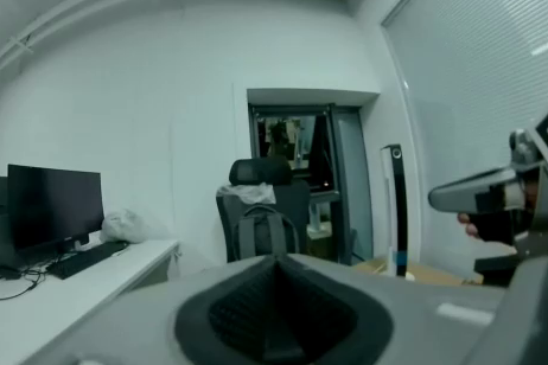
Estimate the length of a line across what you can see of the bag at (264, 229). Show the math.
Physical span ≈ 27.2 cm
Edge pixels: (232, 234), (293, 226)
Span in pixels = √((293 − 232)² + (234 − 226)²) = 62 px
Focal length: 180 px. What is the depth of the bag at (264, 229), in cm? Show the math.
Distance = focal length × physical span ÷ span in pixels = 180 × 27.2 ÷ 62 = 79.0 cm
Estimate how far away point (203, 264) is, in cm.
111.1
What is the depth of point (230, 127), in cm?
121.3
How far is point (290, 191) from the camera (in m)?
0.99
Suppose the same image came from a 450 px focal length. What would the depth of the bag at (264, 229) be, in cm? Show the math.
Distance = focal length × physical span ÷ span in pixels = 450 × 27.2 ÷ 62 = 197.4 cm
